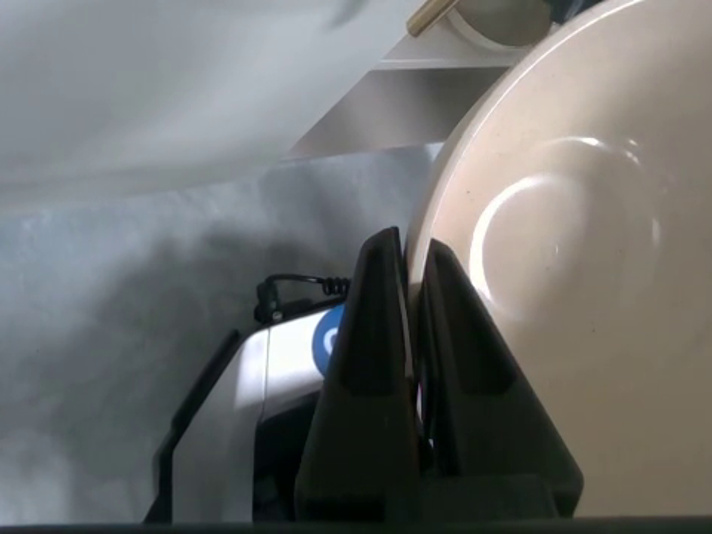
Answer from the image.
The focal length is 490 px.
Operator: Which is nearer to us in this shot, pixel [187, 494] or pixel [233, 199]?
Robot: I'd say pixel [187, 494].
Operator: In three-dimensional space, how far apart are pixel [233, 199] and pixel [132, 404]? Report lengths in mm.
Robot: About 324 millimeters.
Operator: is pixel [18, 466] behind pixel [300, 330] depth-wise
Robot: Yes
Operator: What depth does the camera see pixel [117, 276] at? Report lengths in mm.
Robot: Estimated at 667 millimeters.
